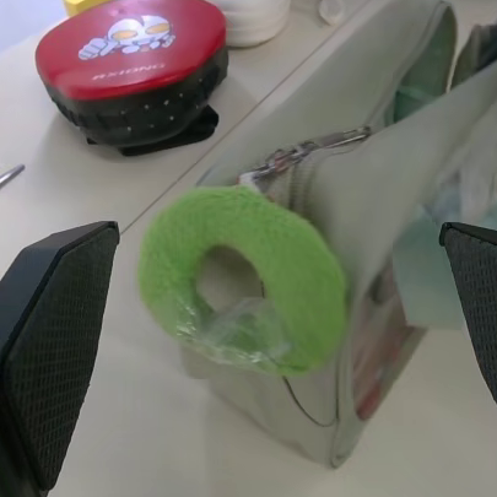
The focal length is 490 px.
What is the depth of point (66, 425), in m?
0.072
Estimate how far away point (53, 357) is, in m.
0.069
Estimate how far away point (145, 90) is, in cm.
39.0
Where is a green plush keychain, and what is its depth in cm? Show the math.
Location: (291, 338)
Opposite edges: (150, 228), (342, 337)
Size in the image = √((342 − 150)² + (337 − 228)²) = 221 px
True size ≈ 7.1 cm
Distance from the camera = focal length × true size / size in the image = 490 × 7.1 / 221 = 15.7 cm
